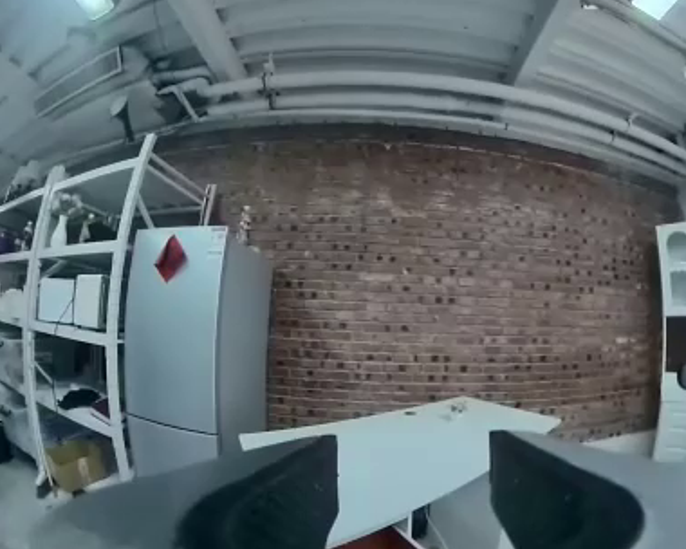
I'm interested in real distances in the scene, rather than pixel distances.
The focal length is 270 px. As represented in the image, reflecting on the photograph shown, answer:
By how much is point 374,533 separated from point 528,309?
4.506 feet

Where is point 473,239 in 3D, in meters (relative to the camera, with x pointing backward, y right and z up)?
(-1.458, 0.754, 0.216)

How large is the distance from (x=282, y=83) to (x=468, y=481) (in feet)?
6.340

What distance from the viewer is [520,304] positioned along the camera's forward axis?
134.8cm

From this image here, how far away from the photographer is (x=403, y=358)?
141.9 cm

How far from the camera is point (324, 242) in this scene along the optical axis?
159.8 cm

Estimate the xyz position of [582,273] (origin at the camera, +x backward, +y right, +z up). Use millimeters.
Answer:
(-1296, 1483, 26)

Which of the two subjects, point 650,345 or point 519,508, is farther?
point 650,345

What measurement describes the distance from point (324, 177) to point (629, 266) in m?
2.157

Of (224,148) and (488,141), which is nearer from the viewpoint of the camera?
(488,141)

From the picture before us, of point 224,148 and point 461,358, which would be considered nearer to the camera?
point 461,358

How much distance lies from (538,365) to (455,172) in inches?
51.08

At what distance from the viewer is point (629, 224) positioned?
4.144ft

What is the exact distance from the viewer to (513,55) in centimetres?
119.0

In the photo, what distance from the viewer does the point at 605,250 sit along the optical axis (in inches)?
50.44

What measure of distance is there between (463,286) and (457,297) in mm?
71

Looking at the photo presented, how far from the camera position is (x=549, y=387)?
1.230 meters

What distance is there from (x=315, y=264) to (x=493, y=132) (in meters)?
1.444

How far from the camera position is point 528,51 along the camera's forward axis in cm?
102.0

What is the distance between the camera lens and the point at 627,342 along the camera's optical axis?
1.150 meters

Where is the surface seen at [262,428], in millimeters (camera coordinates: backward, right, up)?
(-1383, -470, -833)
